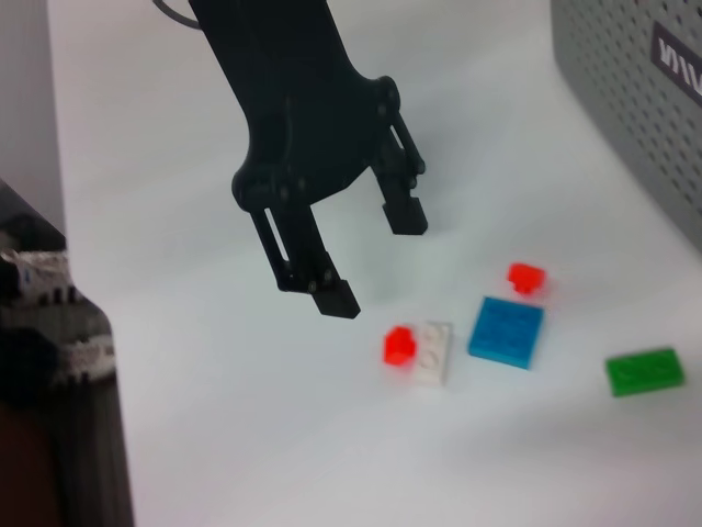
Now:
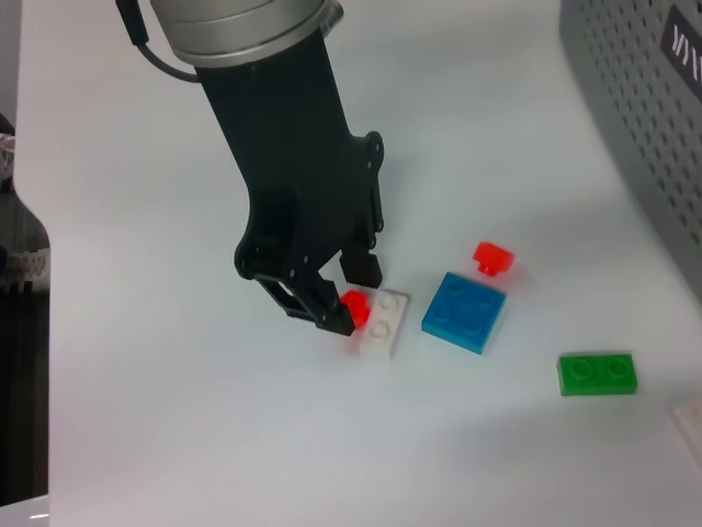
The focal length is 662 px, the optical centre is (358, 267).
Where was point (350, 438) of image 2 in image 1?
[416, 466]
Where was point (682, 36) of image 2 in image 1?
[669, 47]
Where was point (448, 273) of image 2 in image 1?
[485, 298]
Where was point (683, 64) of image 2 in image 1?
[675, 72]
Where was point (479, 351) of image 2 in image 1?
[526, 366]
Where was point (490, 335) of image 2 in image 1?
[534, 349]
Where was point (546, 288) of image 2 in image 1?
[582, 297]
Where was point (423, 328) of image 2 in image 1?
[470, 352]
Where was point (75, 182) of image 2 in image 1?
[127, 263]
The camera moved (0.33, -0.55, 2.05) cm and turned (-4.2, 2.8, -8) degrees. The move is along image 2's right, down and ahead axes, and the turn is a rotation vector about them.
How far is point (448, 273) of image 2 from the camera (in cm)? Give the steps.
Match in image 1: (485, 298)
Lens distortion: small
Corrected for the turn = (485, 298) rotated by (4.2, -2.8, 8) degrees = (450, 265)
Disparity in y = 265 - 273 = -8 px, too small to triangulate
Depth: about 32.7 cm
